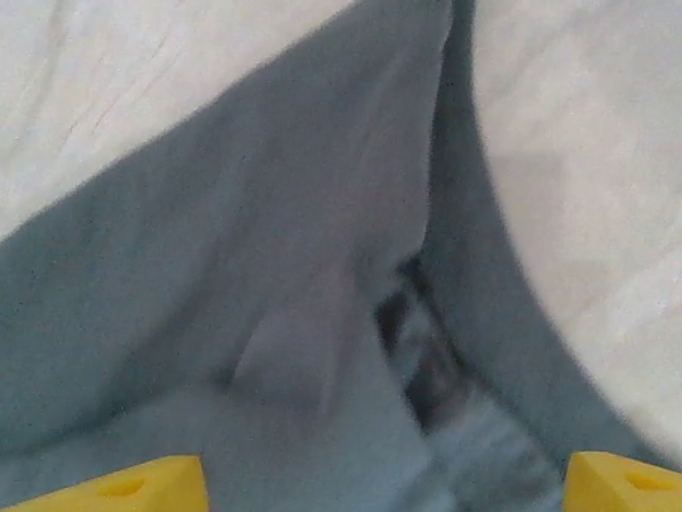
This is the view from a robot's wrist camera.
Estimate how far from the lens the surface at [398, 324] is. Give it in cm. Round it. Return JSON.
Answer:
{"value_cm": 17}
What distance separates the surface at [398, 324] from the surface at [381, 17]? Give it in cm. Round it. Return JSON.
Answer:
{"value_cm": 9}
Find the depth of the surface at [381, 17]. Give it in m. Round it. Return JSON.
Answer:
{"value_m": 0.17}
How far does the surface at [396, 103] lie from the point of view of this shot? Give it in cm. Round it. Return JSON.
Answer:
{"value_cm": 16}
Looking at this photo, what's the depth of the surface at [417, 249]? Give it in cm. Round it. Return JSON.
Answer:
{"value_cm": 17}
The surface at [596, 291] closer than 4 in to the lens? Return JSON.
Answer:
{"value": false}
